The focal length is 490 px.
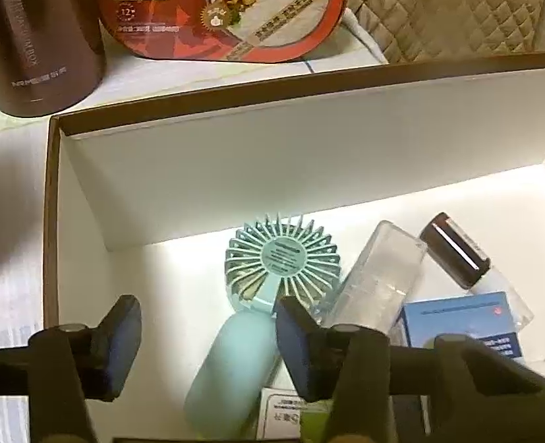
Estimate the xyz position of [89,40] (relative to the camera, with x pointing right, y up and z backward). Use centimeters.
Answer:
(-14.3, 14.3, -35.2)

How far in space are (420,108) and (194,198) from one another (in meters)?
0.135

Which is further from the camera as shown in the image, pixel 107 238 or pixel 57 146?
pixel 107 238

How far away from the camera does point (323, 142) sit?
0.260 meters

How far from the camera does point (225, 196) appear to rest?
27.7cm

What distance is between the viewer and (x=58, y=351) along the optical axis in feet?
0.287

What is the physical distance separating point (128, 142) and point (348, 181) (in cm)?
13.7

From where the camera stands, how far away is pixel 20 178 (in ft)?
1.060

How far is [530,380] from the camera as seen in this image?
0.252 feet

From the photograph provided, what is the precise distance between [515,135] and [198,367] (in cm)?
25.5

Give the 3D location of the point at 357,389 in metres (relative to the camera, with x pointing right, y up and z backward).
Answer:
(0.015, -0.029, -0.081)

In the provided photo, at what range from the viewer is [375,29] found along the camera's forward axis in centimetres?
50.7

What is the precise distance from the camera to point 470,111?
0.273m

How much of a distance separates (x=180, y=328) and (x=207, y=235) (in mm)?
64

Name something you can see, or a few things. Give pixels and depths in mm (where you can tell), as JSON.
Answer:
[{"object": "white box", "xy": [55, 229], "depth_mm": 174}, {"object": "blue card box", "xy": [463, 329]}, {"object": "clear plastic case", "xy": [381, 282]}, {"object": "mint green handheld fan", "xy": [276, 262], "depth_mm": 259}, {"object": "brown-capped bottle", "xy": [454, 248], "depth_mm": 285}]

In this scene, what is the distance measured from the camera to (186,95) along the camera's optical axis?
21.6 cm

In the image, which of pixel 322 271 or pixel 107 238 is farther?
pixel 107 238

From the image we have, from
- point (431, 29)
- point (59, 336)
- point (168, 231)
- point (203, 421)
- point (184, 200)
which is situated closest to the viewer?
point (59, 336)
